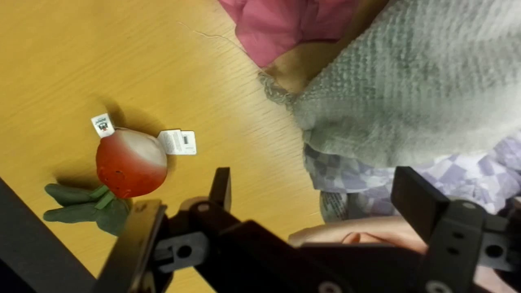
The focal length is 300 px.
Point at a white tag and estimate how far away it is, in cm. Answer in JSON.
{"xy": [102, 122], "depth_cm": 34.2}
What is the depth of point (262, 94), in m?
0.349
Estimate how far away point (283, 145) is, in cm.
37.5
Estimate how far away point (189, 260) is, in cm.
10.2
